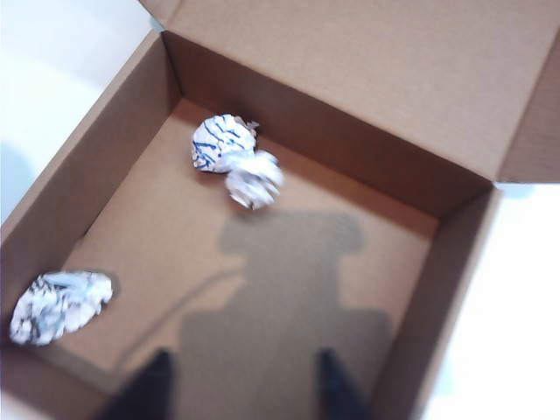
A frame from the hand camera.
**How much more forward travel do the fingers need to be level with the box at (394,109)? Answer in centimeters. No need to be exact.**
15 centimeters

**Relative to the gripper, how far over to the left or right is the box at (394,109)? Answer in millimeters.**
63 millimeters right

